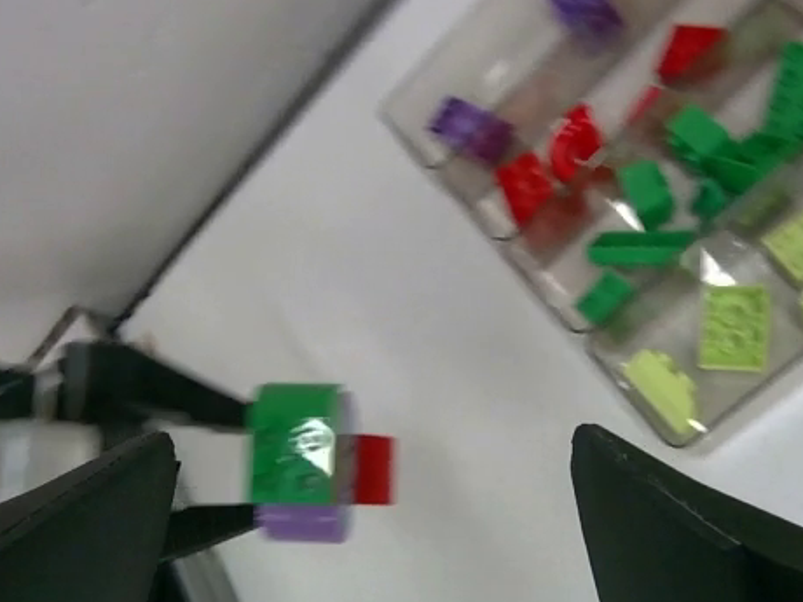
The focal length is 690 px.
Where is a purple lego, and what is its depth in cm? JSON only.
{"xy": [465, 126], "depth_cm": 49.9}
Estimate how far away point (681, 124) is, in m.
0.399
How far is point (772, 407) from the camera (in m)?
0.373
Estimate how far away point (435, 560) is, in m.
0.457
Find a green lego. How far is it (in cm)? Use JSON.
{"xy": [735, 309], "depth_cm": 37.6}
